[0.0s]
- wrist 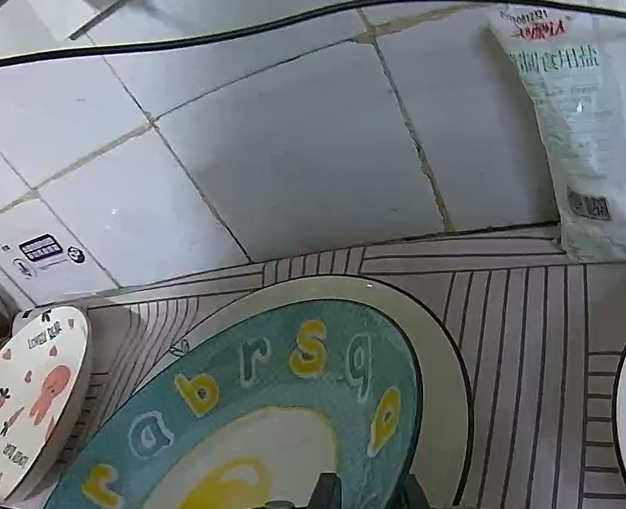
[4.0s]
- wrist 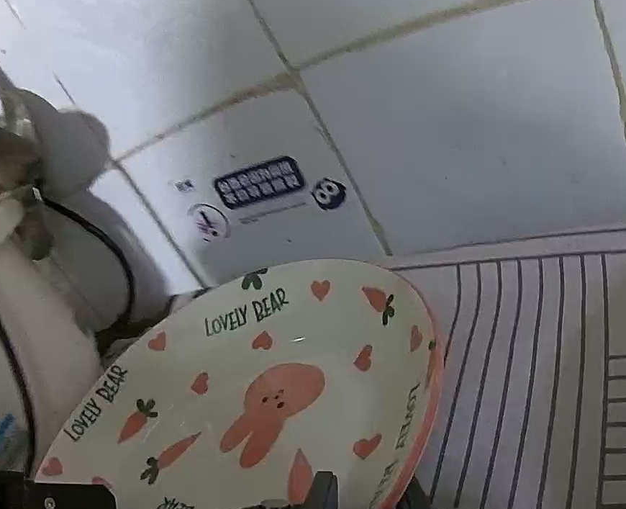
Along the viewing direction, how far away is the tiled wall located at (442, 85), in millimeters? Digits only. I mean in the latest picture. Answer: 243
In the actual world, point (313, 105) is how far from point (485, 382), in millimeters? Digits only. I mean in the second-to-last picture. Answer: 169
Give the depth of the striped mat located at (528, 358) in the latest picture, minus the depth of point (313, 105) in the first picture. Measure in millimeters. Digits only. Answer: -85
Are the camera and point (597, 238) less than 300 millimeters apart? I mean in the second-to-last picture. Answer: yes
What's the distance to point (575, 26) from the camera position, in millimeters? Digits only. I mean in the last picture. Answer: 200
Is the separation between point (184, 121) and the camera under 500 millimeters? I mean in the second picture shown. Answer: yes
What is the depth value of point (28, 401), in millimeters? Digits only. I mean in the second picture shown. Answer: 264
